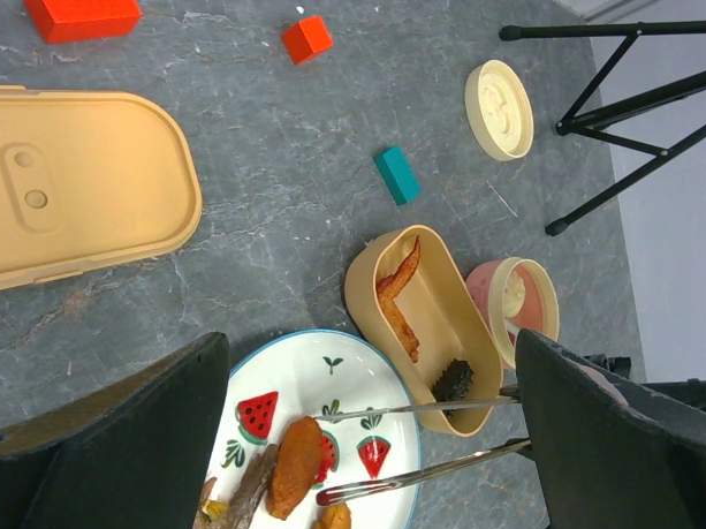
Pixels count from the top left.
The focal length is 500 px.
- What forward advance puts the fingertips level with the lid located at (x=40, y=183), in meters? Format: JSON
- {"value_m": 0.128}
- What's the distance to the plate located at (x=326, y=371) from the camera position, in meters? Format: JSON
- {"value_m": 0.379}
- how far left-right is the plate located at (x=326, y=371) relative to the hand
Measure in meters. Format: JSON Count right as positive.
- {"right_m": -0.035}
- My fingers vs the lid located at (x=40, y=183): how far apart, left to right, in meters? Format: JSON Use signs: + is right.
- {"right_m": -0.177}
